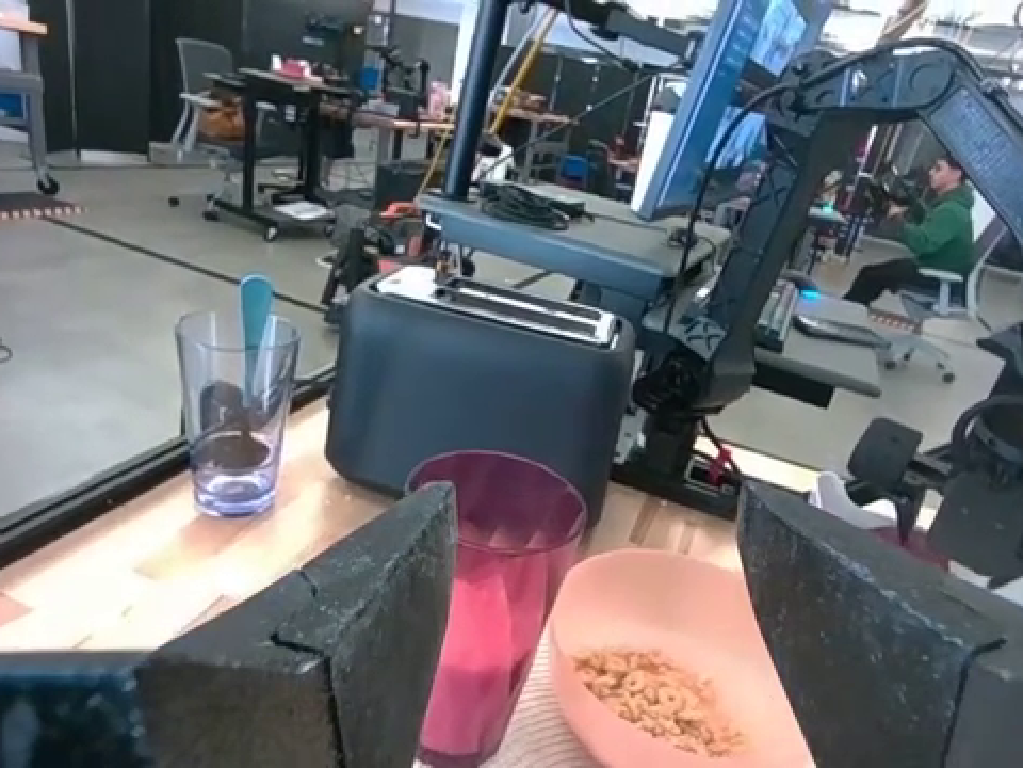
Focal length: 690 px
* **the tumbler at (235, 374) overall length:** 15.8 centimetres.
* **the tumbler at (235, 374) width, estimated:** 7.2 centimetres.
